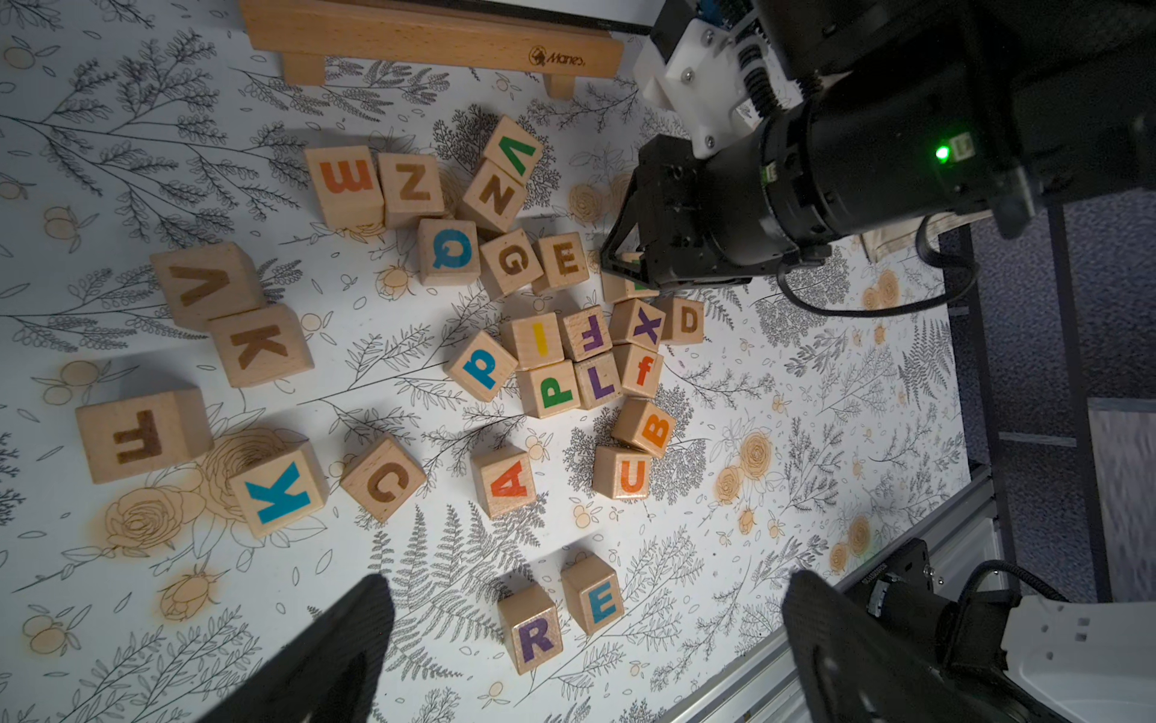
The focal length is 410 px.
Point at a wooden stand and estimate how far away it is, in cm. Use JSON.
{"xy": [431, 43], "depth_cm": 20.3}
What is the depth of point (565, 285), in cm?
26.3
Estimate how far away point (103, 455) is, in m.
0.162
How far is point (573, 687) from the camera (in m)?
0.283
